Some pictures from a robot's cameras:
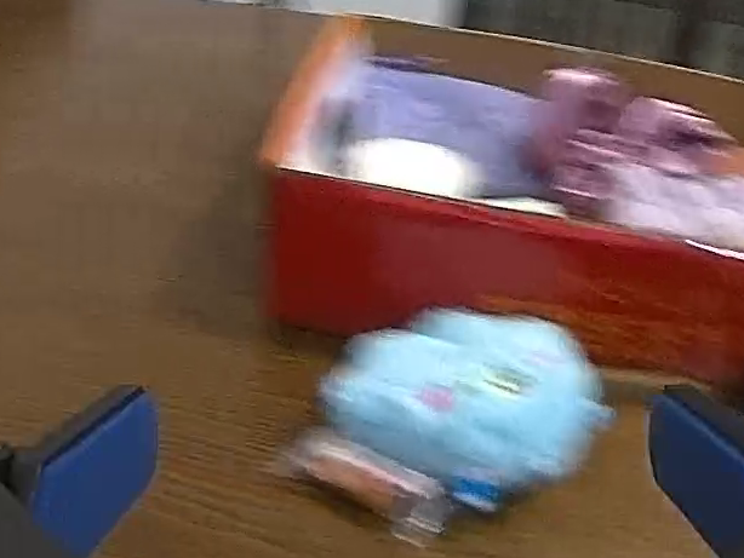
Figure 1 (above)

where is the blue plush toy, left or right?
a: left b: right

b: right

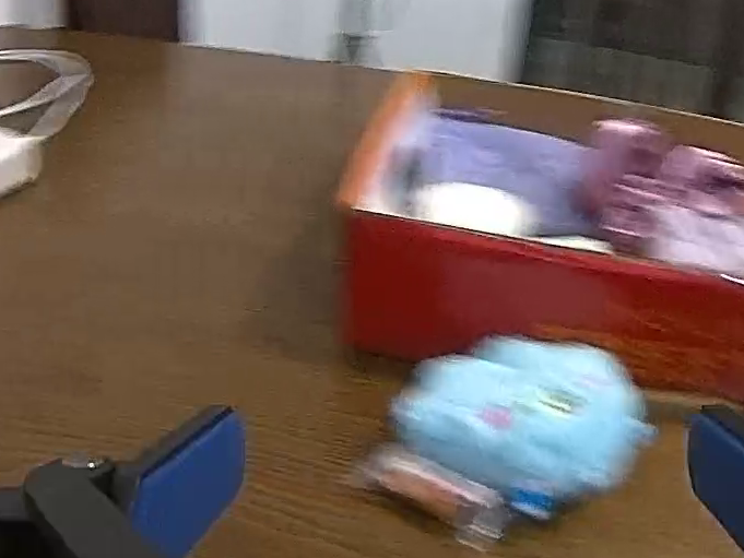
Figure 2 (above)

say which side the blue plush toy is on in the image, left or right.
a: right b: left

a: right

